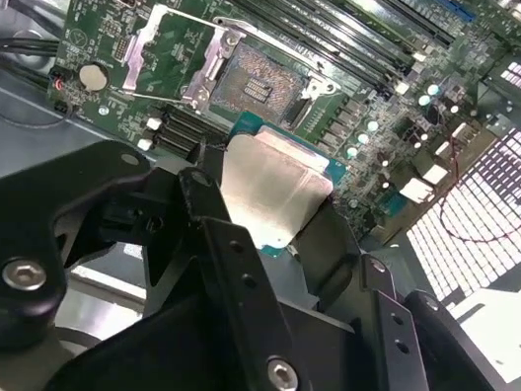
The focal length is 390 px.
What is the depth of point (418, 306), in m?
0.109
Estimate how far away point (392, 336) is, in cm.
8.5
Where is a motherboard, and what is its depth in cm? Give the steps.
Position in the image: (361, 62)
Opposite edges: (56, 102), (476, 102)
Size in the image = 476 − 56 = 420 px
Real size ≈ 32.6 cm
Depth = focal length × real size ÷ size in the image = 390 × 32.6 ÷ 420 = 30.3 cm
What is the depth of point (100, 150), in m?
0.099
